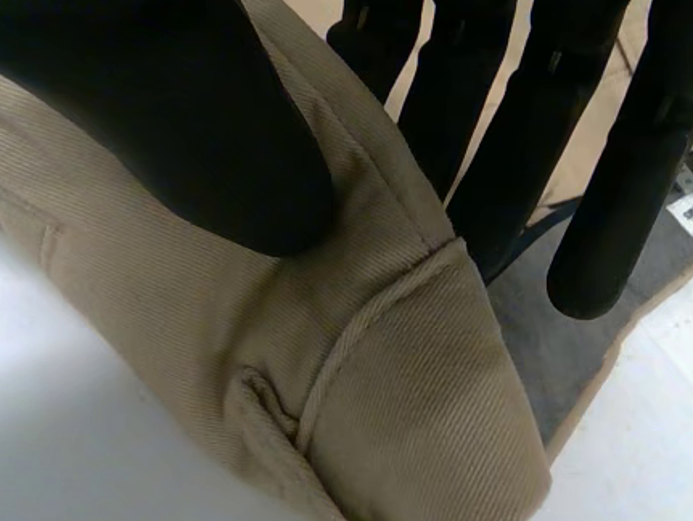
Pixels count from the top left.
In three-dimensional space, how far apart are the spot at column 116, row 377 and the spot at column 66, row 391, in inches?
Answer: Around 0.4 inches.
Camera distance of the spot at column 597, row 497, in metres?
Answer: It's 0.160 metres away.
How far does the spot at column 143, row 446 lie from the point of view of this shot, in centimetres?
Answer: Roughly 12.6 centimetres from the viewpoint.
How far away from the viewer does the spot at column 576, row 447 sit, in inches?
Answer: About 6.6 inches from the camera.
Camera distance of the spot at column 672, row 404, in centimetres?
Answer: Around 19.2 centimetres.
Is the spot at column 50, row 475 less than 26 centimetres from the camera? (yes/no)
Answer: Yes.
